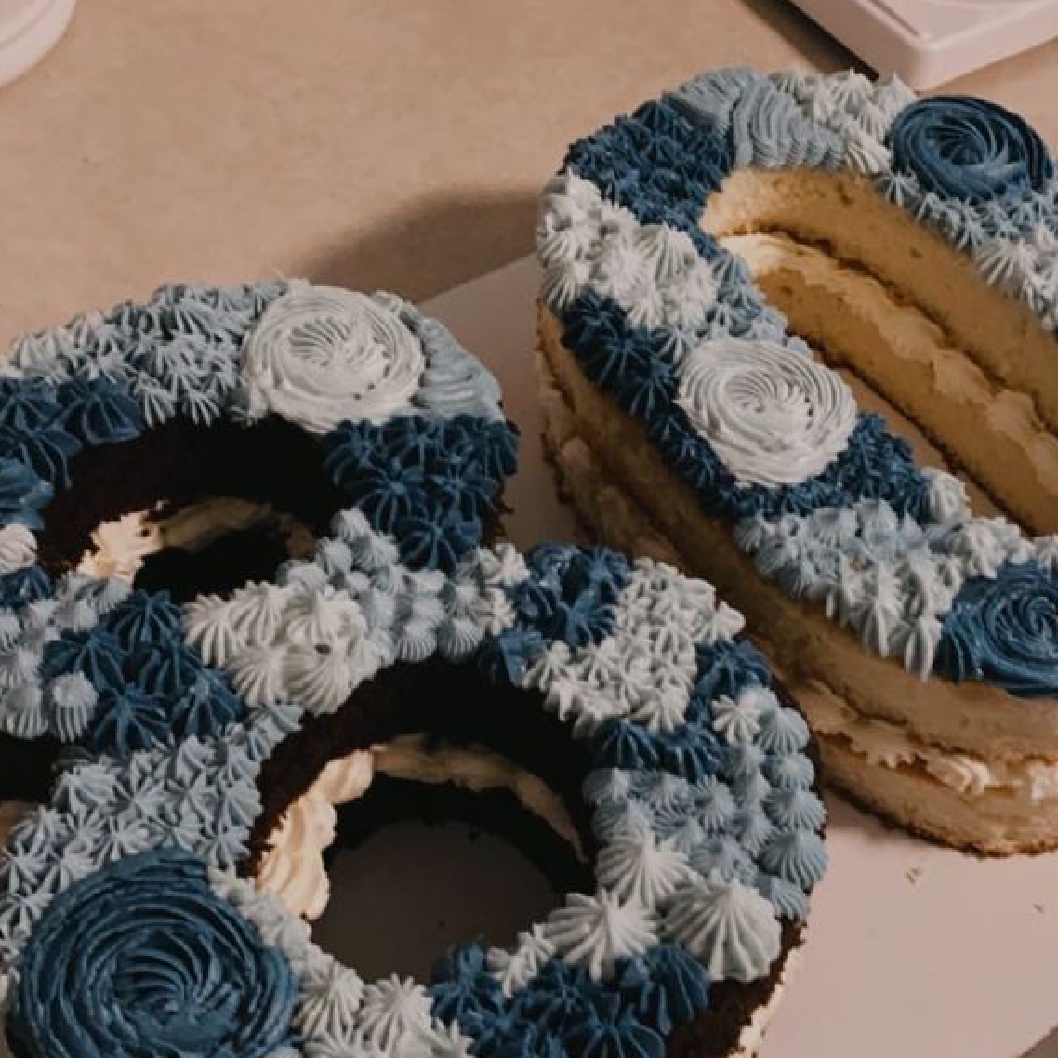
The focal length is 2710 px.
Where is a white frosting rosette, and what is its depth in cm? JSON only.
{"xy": [331, 359], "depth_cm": 76.5}
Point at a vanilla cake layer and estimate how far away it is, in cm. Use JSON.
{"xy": [915, 718], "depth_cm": 76.2}
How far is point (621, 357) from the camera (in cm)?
78.7
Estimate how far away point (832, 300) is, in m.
0.887
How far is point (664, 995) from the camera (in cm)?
66.6
